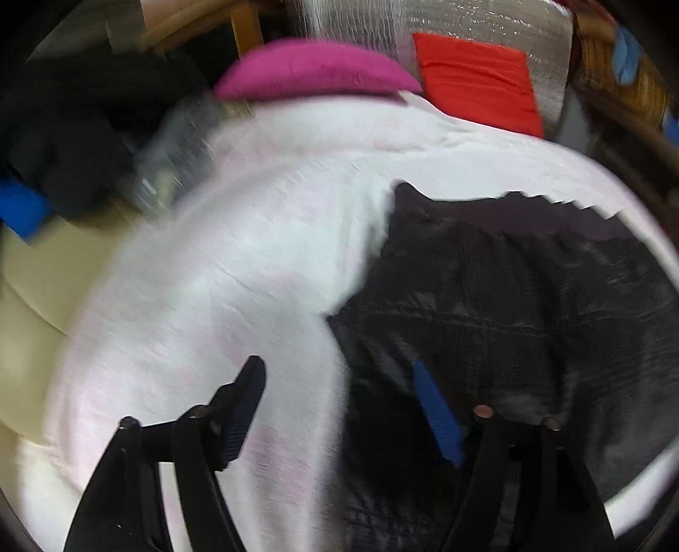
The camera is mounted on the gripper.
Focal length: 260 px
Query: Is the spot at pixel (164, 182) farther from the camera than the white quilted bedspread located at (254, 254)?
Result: Yes
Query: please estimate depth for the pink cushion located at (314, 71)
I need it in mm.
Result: That's 347 mm.
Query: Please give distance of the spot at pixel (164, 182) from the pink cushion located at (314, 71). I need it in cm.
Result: The distance is about 33.4 cm.
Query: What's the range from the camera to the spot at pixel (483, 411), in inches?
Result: Approximately 2.9 in.
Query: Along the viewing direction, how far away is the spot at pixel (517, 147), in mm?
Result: 436 mm.
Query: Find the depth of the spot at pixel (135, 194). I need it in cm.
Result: I'd estimate 33.9 cm.
